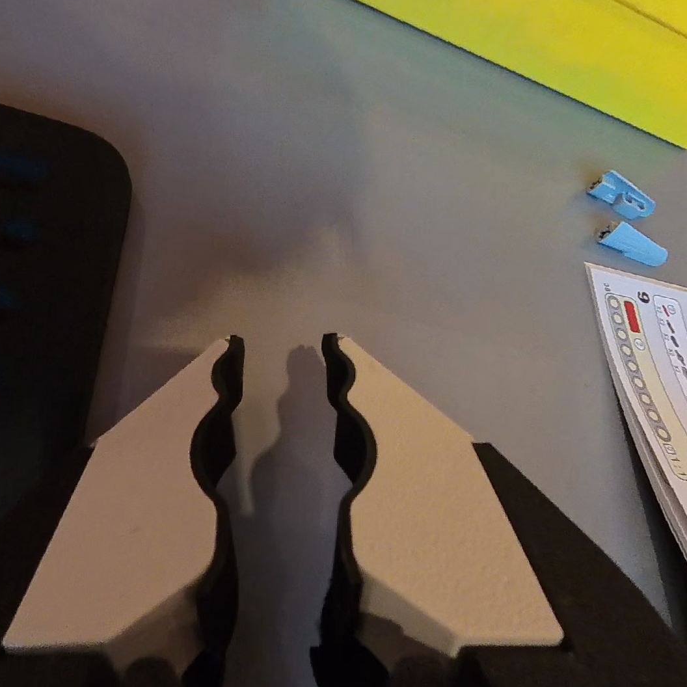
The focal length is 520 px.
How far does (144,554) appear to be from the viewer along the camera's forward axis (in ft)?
0.228

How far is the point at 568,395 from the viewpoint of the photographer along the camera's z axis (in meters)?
0.226

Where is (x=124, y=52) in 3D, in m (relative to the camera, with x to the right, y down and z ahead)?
(-0.085, -0.109, 0.202)

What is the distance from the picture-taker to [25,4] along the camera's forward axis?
192mm

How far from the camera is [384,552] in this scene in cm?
7.3

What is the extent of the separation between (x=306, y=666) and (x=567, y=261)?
0.691 ft

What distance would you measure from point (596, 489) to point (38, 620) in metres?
0.205

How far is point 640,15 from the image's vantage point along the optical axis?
0.902 feet

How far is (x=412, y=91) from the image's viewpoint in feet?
0.872

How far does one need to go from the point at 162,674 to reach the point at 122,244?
0.472 ft

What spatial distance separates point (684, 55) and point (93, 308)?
310 millimetres

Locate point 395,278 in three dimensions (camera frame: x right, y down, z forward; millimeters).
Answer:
(19, -24, 213)

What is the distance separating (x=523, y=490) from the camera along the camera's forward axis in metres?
0.086

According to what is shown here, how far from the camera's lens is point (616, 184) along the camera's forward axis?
286mm

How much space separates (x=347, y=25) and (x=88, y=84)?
0.133m

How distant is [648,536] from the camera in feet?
0.699

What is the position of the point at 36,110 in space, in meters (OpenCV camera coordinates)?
(-0.105, -0.078, 0.175)
